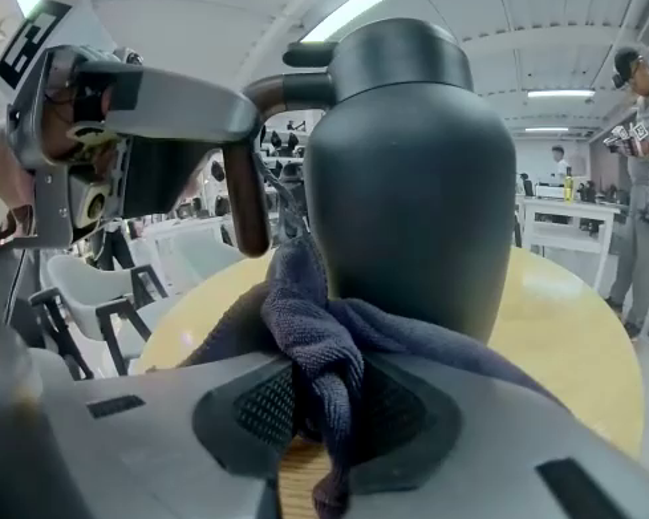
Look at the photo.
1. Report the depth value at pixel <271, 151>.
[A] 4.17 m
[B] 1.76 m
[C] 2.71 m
C
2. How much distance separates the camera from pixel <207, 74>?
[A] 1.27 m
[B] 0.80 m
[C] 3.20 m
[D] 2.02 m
D
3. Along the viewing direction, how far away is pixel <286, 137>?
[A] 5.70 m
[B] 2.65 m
B
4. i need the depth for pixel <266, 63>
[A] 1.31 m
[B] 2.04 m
B
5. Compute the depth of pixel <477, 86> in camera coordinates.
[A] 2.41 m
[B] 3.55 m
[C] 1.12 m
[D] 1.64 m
A
